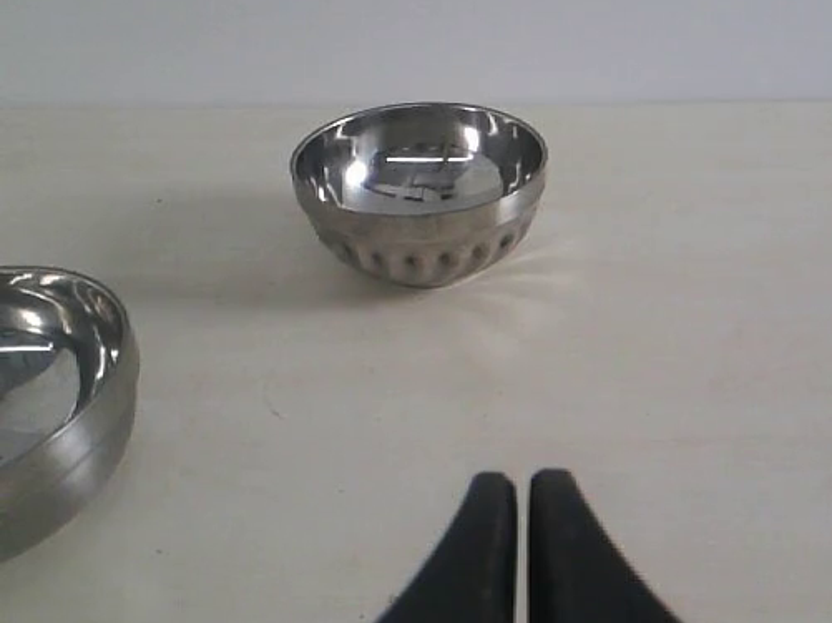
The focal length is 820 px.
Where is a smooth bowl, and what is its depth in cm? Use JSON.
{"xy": [50, 396], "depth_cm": 36.7}
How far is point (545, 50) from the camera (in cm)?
63.9
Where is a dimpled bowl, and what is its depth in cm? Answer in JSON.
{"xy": [419, 190], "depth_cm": 46.5}
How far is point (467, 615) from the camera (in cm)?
7.9
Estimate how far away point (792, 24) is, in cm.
63.1
